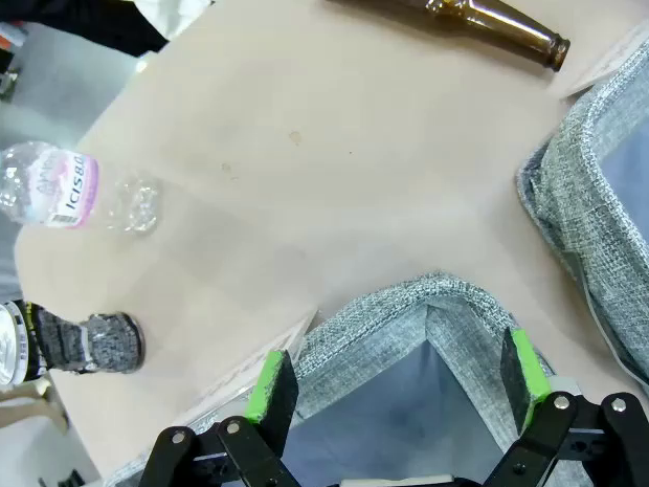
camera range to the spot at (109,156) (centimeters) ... 32.5
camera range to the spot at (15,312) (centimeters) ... 18.1
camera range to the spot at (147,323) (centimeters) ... 29.2
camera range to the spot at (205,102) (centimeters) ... 29.7
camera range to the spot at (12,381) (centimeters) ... 17.4
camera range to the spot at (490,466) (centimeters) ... 20.4
